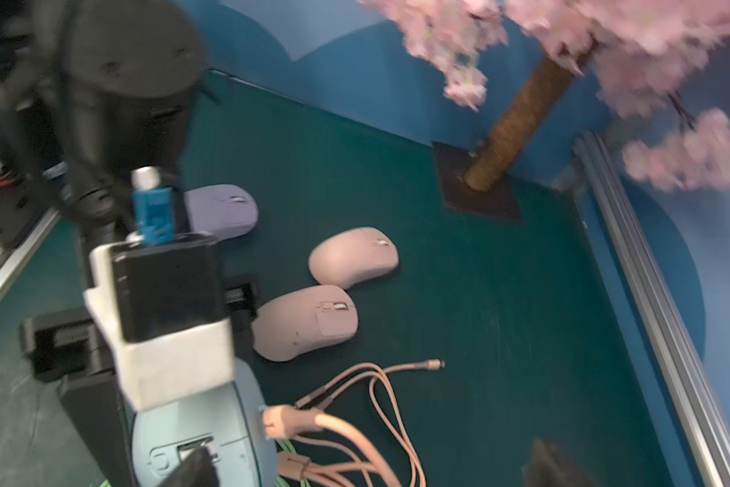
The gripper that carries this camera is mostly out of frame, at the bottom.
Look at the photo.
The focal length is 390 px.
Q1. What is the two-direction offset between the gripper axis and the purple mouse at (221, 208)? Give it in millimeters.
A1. 164 mm to the left / 70 mm down.

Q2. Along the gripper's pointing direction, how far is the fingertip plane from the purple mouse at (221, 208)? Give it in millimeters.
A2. 350 mm.

